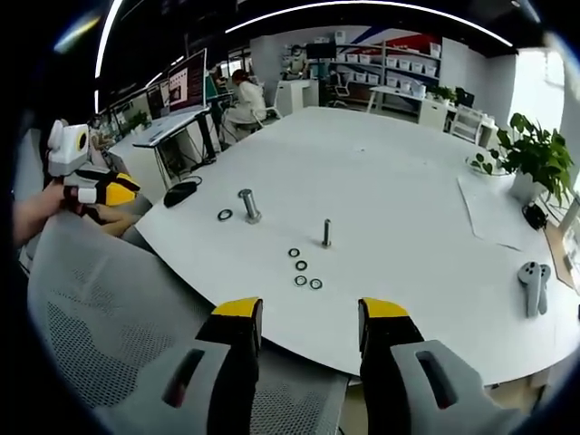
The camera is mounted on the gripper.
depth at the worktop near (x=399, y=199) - 40.1cm.
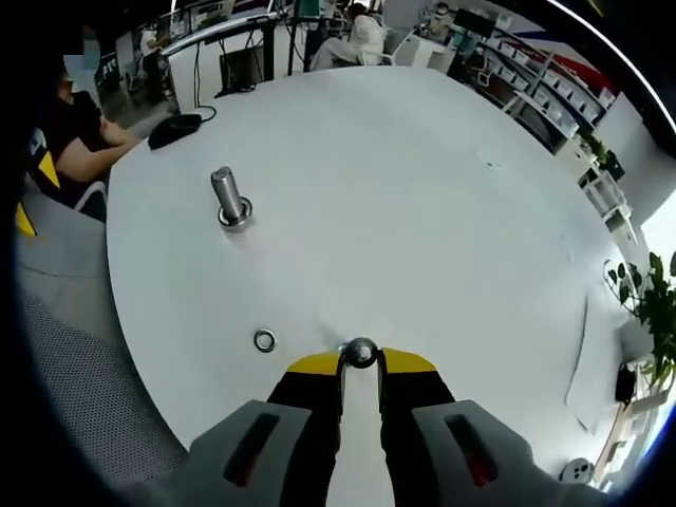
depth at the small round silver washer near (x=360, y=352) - 11.9cm.
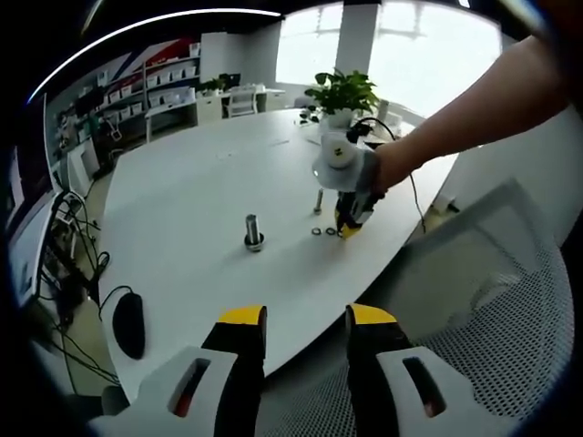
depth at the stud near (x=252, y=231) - 30.7cm.
